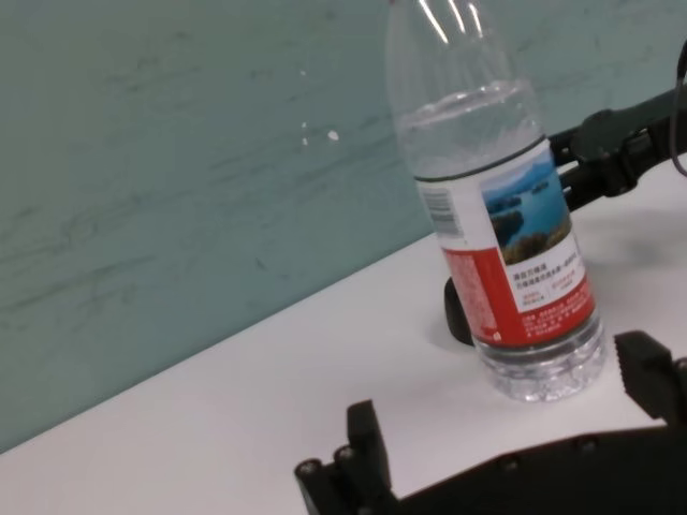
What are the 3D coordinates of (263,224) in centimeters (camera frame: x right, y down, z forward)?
(-7.5, -3.8, 55.5)

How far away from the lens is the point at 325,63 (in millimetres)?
550

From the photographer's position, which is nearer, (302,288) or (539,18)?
(302,288)

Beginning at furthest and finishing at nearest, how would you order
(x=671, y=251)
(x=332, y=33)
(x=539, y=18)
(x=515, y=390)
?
(x=539, y=18), (x=332, y=33), (x=671, y=251), (x=515, y=390)

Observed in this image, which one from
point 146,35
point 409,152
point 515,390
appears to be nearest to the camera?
point 409,152

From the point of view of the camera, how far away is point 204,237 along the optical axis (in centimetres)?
53.8

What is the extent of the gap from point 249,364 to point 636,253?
0.286 meters

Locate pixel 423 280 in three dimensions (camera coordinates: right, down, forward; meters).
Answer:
(0.059, 0.009, 0.521)

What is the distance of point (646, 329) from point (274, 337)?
0.283 meters

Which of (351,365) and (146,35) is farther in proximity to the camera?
(146,35)

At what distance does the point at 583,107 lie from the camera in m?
0.659

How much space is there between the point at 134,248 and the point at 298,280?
5.57 inches

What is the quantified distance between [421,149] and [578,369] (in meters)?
0.130

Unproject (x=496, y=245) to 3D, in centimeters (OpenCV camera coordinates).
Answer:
(6.5, -1.1, 28.7)

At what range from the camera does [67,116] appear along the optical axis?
0.483 metres

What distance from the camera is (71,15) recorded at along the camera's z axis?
18.57 inches

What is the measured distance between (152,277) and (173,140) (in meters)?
0.112

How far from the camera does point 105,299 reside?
1.699 feet

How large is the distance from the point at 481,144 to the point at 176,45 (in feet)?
1.060

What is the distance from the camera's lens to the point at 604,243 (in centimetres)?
46.6

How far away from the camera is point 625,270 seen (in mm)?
416

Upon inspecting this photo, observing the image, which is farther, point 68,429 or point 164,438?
point 68,429

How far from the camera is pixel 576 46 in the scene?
643mm
